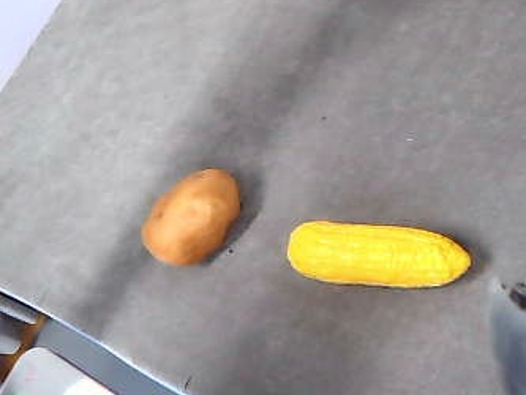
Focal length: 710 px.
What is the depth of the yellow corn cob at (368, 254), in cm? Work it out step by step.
Actual size ≈ 12.7 cm
Endpoints: (288, 249), (469, 262)
Size in the image = √((469 - 288)² + (262 - 249)²) = 181 px
Depth = focal length × actual size / size in the image = 710 × 12.7 / 181 = 49.8 cm
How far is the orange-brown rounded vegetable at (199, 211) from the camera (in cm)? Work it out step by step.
Actual size ≈ 9.2 cm
Endpoints: (155, 256), (233, 178)
Size in the image = √((233 - 155)² + (256 - 178)²) = 110 px
Depth = focal length × actual size / size in the image = 710 × 9.2 / 110 = 59.4 cm
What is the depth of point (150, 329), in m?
0.603
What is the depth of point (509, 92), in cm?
52.1
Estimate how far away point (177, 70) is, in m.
0.767
